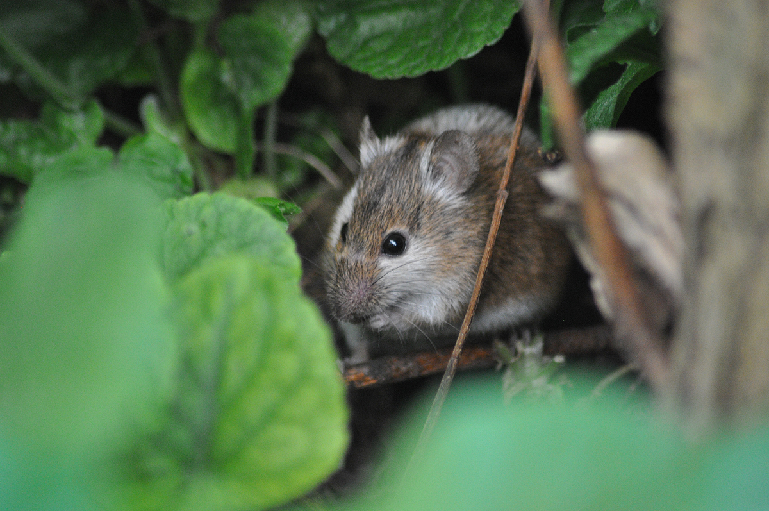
the leaf stem at (270,141) observed depth	0.307 m
the plant stem at (484,259) observed depth	0.220 m
the small brown mouse at (441,234) depth (from camera)	0.258 m
nearer item, pixel (363,294) vs pixel (734,329)	pixel (734,329)
pixel (136,315) or pixel (382,215) farther away	pixel (382,215)
depth at the dry brown wood piece at (469,358)	0.250 m
